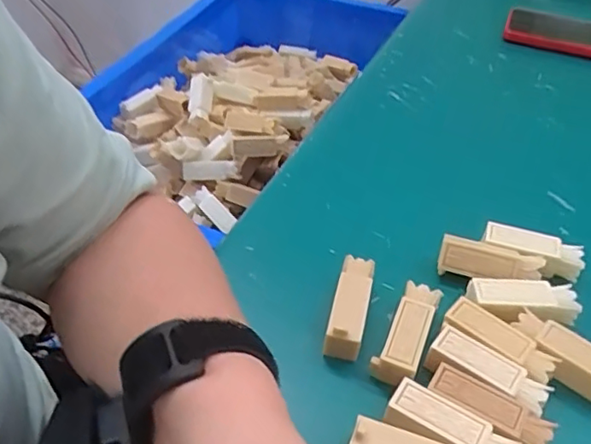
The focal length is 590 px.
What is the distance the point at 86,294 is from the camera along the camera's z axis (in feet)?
0.939

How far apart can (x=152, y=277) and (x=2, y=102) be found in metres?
0.103

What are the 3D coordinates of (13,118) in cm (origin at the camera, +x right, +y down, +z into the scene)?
(-11.2, -4.1, 23.3)

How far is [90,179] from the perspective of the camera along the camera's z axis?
27.8cm

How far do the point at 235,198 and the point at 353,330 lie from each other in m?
0.342

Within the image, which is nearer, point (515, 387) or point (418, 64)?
point (515, 387)

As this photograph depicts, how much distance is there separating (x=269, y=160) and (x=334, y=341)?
0.345m

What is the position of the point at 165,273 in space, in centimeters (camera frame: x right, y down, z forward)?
(-6.4, 2.5, 28.8)

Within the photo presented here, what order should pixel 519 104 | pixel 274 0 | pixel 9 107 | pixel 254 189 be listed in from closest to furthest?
pixel 9 107
pixel 519 104
pixel 254 189
pixel 274 0

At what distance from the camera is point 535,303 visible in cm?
33.8

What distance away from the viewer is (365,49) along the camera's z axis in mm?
950

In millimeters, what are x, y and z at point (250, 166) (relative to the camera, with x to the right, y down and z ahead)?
(-50, -61, 651)

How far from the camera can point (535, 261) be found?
0.360 m

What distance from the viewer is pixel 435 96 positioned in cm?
57.1

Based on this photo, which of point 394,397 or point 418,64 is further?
point 418,64

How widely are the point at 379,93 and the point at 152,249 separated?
35.3 centimetres

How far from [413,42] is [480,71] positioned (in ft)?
0.249

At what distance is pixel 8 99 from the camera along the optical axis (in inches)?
9.06

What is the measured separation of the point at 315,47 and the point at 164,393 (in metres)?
0.845

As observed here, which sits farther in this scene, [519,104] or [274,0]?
[274,0]

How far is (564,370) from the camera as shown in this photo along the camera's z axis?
31.3cm

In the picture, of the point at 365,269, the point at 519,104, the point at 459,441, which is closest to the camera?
the point at 459,441

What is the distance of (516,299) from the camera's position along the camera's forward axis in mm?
340
